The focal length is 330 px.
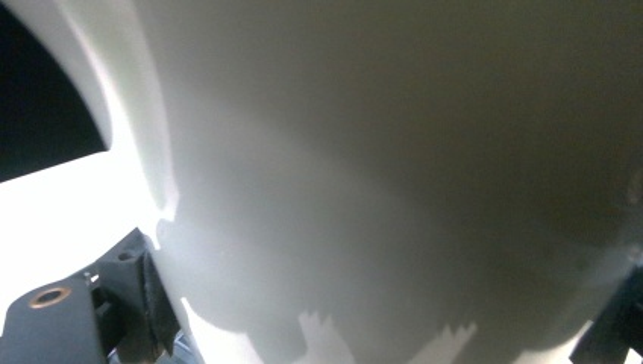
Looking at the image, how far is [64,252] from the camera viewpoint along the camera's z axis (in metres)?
0.359

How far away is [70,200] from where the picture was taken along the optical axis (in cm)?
44.8

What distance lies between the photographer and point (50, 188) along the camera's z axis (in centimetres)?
46.9

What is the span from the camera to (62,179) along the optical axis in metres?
0.493

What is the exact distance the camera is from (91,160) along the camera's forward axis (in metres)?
0.560

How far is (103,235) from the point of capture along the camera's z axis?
1.270 ft

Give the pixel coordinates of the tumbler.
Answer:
(395, 175)

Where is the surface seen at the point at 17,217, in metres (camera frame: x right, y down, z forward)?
(-0.376, 0.044, 0.406)

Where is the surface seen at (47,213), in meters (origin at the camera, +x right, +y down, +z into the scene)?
(-0.350, 0.040, 0.419)

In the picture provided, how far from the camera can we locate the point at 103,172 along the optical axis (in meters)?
0.524

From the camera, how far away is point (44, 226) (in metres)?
0.394
